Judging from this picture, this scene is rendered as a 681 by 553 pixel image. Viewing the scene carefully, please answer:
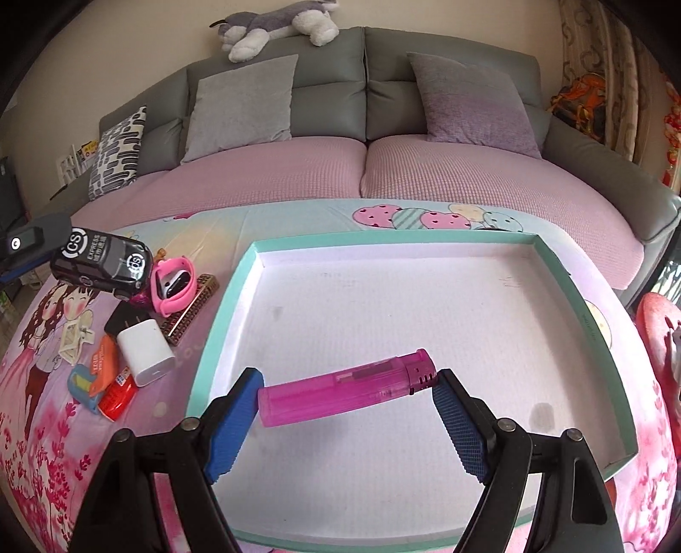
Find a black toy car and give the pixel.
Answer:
(102, 264)

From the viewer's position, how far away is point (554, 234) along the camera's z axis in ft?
0.907

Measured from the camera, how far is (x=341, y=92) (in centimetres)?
71.0

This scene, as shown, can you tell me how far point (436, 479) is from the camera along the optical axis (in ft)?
0.383

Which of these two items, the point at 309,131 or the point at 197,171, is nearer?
the point at 197,171

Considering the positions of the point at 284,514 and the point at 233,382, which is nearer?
the point at 284,514

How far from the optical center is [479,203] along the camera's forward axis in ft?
1.222

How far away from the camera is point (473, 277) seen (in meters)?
0.218

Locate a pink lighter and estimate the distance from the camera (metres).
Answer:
(341, 389), 0.101 metres

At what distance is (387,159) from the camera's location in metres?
0.524

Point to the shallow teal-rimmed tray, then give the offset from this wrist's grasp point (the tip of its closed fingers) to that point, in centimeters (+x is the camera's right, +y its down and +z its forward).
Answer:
(226, 298), offset (-9.3, -3.8, 5.9)

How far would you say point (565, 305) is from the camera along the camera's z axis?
0.173 metres

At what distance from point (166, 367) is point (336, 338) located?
0.143 m

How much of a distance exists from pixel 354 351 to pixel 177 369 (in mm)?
148

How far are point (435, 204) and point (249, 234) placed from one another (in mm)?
248

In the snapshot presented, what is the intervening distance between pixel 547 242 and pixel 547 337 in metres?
0.165

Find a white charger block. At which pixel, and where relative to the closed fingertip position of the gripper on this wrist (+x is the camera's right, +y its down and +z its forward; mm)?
[145,353], offset (-158, 5, 29)

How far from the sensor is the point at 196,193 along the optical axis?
0.460 metres

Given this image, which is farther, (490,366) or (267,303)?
(267,303)

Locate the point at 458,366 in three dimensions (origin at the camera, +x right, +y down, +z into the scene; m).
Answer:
(0.077, 0.045, 0.164)

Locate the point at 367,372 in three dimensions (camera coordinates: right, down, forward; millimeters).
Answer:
(9, 30, 106)
